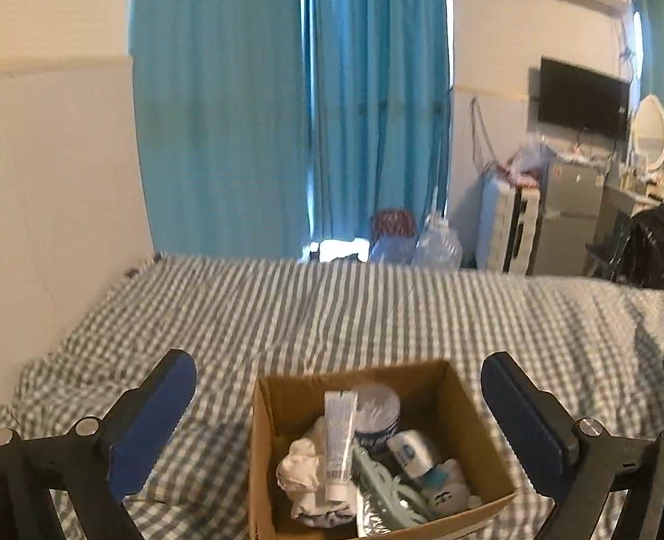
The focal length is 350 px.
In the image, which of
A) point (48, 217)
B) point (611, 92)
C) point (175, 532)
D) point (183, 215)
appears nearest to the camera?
point (175, 532)

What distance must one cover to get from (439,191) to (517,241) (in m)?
0.67

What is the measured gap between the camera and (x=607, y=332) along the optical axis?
45.7 cm

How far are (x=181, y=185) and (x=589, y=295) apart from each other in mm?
1111

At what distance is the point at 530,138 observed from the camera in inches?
72.45

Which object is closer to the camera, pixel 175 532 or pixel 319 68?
pixel 175 532

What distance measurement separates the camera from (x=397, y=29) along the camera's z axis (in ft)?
5.93

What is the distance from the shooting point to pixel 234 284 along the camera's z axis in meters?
0.69

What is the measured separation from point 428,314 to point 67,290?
2.158 feet

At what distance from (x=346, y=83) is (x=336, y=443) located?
7.259 feet

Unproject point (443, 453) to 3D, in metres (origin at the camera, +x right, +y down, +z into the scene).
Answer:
(0.131, 0.219, 0.356)

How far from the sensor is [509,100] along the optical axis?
70.35 inches

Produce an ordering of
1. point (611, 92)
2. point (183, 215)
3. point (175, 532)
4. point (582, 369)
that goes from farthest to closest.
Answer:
point (611, 92), point (183, 215), point (582, 369), point (175, 532)

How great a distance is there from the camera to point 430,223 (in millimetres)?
1726

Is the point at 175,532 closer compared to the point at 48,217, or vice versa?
the point at 175,532

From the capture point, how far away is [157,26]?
0.69 m

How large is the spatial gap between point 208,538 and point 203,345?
1.054 ft

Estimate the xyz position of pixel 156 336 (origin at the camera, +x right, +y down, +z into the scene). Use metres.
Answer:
(-0.298, 0.115, 0.532)

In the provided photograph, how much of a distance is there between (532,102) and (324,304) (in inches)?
80.37

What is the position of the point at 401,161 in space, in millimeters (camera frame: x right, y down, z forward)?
(468, -736, 2243)

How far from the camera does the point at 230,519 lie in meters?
0.28

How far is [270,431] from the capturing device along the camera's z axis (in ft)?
1.21
